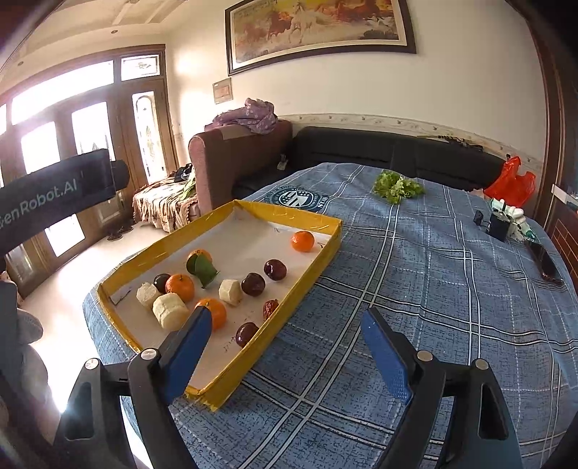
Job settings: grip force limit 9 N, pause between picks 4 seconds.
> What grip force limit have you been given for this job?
The grip force limit is 9 N.
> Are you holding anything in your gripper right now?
No, my gripper's dark fingers are open with nothing held between them.
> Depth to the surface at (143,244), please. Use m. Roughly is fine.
It's 1.95m away.
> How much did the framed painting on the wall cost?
I can't tell what the painting cost from a photo.
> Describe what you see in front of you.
I see a table with a blue checked cloth holding a yellow-rimmed tray of fruit and vegetables, some leafy greens and a red bag, in a room with a sofa, a framed painting and glass-paned doors.
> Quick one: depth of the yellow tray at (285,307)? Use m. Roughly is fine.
That's 0.21m.
